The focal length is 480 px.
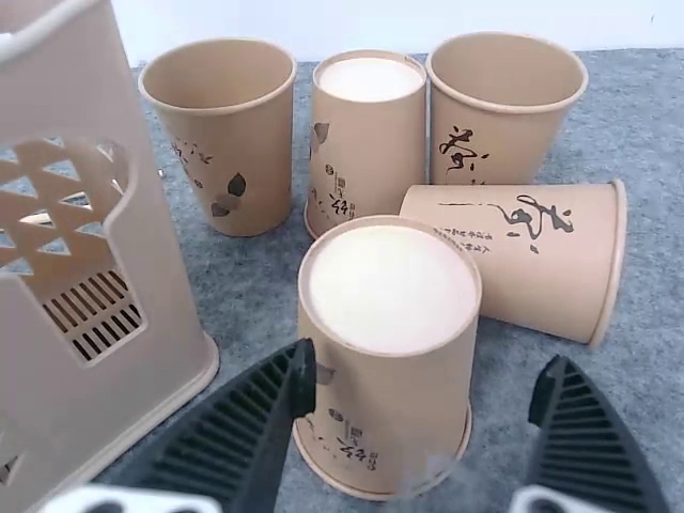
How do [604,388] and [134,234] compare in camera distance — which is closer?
[134,234]

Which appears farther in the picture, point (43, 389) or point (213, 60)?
point (213, 60)

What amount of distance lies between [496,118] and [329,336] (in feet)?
0.435

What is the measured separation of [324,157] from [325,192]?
0.062ft

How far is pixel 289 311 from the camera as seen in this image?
230mm

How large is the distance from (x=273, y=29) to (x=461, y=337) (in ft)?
1.210

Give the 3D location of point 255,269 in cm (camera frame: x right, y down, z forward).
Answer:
(-4.9, 0.7, 24.8)

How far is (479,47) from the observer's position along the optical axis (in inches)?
10.24

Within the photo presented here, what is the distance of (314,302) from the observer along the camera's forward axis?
14.2 cm

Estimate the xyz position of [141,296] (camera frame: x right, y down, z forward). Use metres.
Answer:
(-0.069, 0.013, 0.159)

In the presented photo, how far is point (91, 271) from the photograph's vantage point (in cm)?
25.3

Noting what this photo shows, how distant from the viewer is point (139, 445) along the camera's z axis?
7.62 inches

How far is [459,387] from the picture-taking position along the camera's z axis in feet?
0.515

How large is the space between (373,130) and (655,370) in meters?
0.161

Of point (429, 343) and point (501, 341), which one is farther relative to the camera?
point (501, 341)

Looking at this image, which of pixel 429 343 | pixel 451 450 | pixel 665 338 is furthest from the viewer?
pixel 665 338

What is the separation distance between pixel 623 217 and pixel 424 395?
4.30 inches

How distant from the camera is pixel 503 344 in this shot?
0.710ft

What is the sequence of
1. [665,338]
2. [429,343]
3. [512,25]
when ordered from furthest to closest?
1. [512,25]
2. [665,338]
3. [429,343]

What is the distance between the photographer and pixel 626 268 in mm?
246

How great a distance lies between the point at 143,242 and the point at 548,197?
15.7 cm

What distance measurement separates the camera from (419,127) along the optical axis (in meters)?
0.228

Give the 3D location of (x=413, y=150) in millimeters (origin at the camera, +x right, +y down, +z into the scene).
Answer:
(29, -51, 230)
